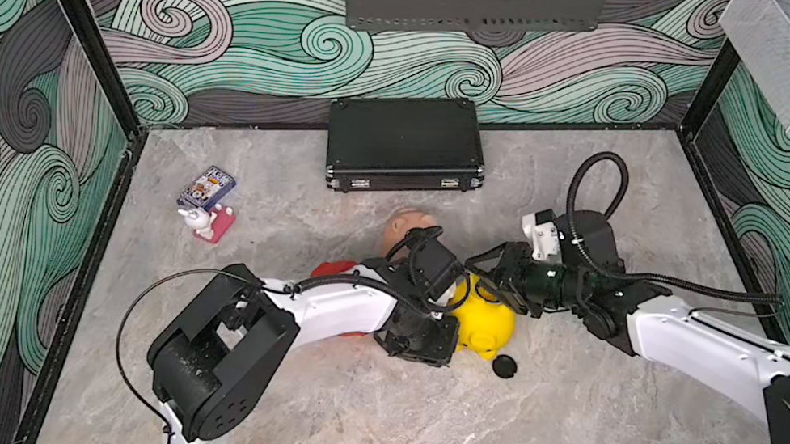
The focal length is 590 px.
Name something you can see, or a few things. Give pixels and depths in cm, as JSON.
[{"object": "black case", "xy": [386, 144], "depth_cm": 116.4}, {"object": "card box", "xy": [213, 183], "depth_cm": 112.2}]
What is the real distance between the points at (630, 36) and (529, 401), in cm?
69.7
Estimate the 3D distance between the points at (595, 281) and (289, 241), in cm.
55.9
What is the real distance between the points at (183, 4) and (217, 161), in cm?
30.4
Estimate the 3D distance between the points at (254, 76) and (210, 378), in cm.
83.6
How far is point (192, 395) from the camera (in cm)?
49.1
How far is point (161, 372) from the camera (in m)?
0.51
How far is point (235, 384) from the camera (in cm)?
48.5
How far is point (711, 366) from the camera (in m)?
0.54
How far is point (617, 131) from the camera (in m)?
1.25
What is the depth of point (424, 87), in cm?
121.7
